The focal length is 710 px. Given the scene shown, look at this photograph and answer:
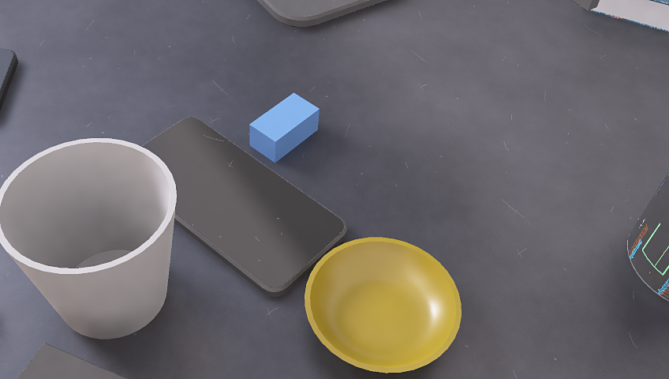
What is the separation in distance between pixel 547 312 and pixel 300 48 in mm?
276

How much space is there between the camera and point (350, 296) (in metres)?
0.41

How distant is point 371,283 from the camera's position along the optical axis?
0.41m

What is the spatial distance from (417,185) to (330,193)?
0.06 metres

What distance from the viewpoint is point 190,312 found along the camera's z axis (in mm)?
398

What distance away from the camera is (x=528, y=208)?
46.6 centimetres

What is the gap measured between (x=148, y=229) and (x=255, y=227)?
64 millimetres

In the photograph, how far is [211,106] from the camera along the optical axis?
0.51 metres

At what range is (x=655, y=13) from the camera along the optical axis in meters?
0.60

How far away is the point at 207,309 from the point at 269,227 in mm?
62

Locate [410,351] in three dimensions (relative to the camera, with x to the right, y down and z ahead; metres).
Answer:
(0.041, 0.088, 0.385)

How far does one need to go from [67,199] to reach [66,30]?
0.22 metres

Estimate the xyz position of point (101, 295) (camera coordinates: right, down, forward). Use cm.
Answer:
(-11.0, 5.0, 33.7)

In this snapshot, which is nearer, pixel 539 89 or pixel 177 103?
pixel 177 103

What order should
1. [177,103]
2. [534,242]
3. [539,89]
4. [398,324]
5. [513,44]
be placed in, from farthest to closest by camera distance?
[513,44]
[539,89]
[177,103]
[534,242]
[398,324]

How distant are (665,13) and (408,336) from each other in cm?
38.9

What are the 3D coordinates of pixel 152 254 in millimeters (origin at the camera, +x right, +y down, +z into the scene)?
(-86, 31, 337)

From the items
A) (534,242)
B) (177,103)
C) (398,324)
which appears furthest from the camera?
(177,103)

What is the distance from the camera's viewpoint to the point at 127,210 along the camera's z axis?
1.301 feet

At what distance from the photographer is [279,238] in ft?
1.40

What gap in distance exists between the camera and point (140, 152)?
1.200 ft

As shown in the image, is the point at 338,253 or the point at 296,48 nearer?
the point at 338,253

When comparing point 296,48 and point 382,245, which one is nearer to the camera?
point 382,245
